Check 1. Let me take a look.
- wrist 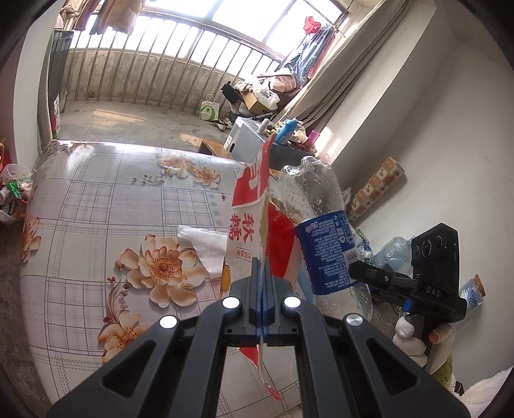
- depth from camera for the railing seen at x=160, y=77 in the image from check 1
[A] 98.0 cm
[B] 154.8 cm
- B
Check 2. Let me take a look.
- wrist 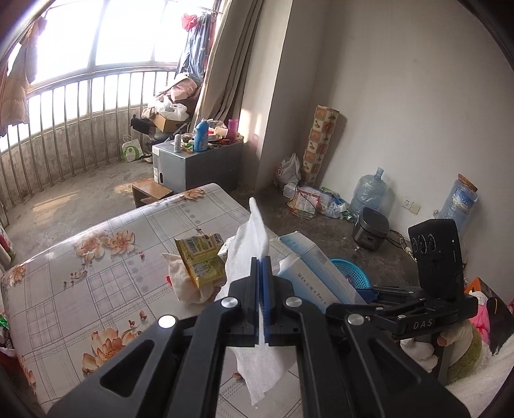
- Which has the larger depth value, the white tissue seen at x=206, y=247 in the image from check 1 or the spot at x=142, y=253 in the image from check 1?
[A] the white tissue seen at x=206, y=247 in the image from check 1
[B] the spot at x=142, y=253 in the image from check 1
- A
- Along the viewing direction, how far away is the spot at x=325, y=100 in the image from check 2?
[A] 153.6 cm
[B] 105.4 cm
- A
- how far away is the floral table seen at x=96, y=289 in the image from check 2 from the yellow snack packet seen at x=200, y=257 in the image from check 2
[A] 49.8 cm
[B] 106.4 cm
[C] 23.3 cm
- C
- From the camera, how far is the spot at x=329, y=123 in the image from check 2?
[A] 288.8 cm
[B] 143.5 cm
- B
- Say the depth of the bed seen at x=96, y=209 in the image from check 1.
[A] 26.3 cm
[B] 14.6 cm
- A
